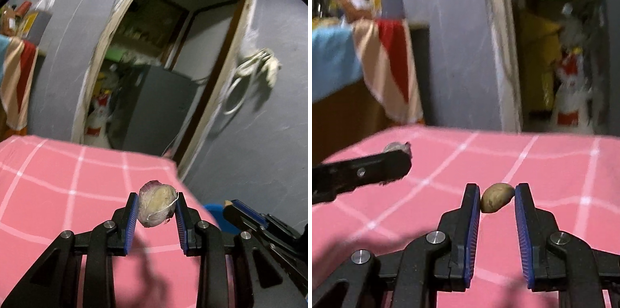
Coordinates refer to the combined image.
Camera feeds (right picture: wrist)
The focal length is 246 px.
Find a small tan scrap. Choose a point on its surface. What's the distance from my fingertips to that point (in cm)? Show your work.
Where the fingertips would meet: pixel (495, 194), depth ≈ 12.9 cm
Small tan scrap: pixel (496, 197), depth ≈ 12.0 cm
Forward = object depth − fingertip depth = 12.0 − 12.9 = -0.9 cm
Right of the fingertips ≈ 0.1 cm
Down from the fingertips ≈ -0.1 cm
Distance = √(forward² + right² + down²) = √((-0.9)² + 0.1² + (-0.1)²) = 0.9 cm
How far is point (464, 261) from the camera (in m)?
0.069
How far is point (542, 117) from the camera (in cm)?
173.0
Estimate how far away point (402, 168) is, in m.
0.160
